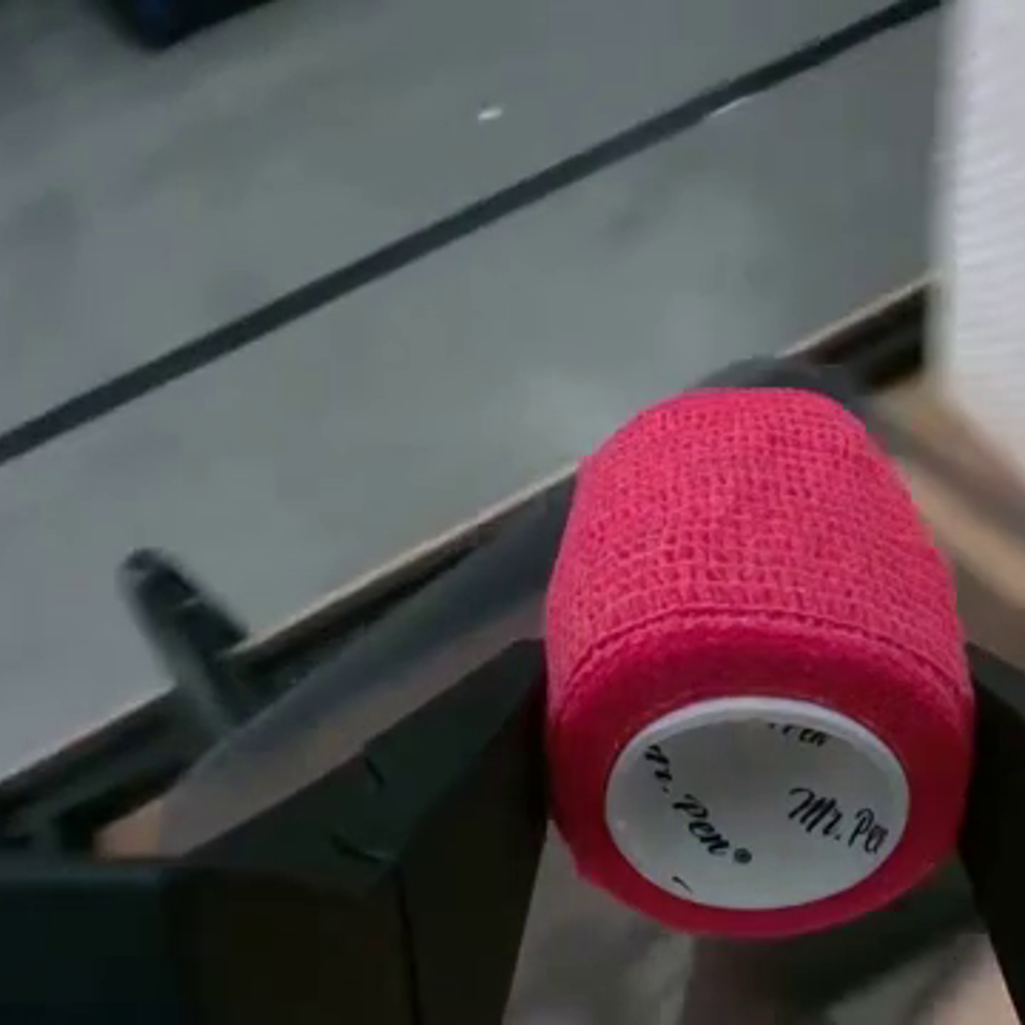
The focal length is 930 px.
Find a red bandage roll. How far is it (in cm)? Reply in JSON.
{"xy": [753, 656], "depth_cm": 8.0}
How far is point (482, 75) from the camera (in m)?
1.980
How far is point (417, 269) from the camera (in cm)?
166.6
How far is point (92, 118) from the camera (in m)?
2.060
